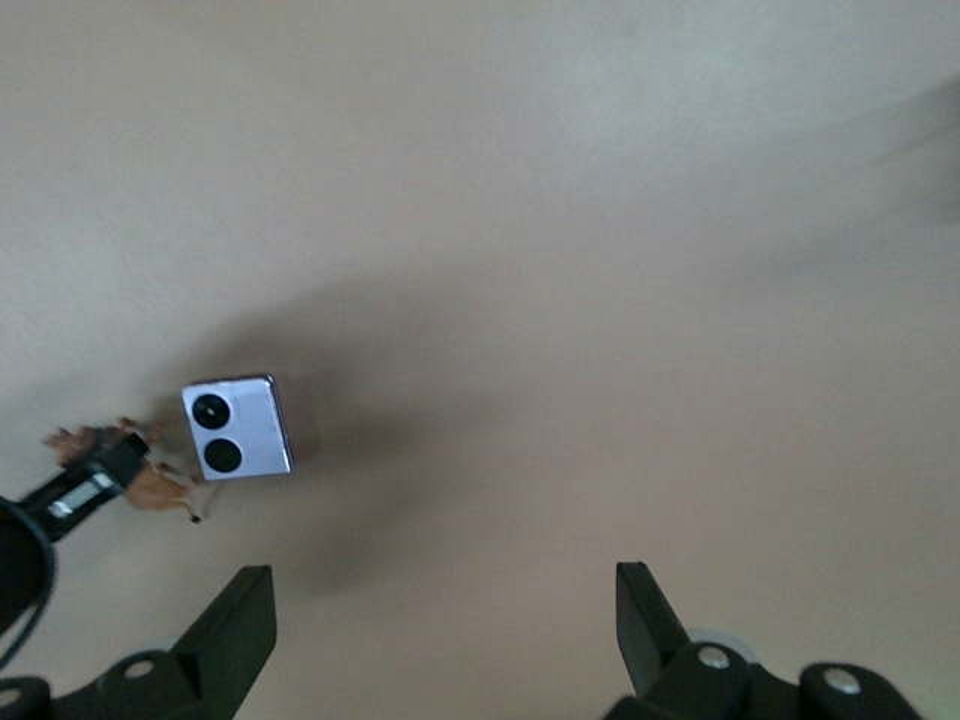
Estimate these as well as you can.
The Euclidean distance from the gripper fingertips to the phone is 0.35m.
